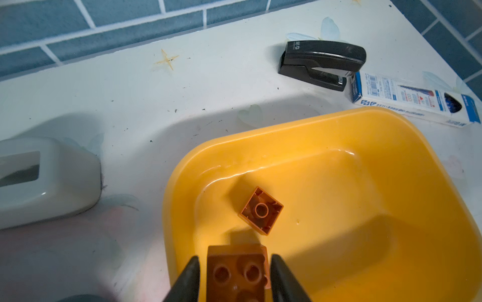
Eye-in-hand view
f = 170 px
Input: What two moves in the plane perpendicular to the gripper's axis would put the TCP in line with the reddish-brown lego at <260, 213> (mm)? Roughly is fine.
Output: right 26mm, then down 29mm
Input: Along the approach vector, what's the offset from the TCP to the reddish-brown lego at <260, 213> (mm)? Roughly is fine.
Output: ~67mm
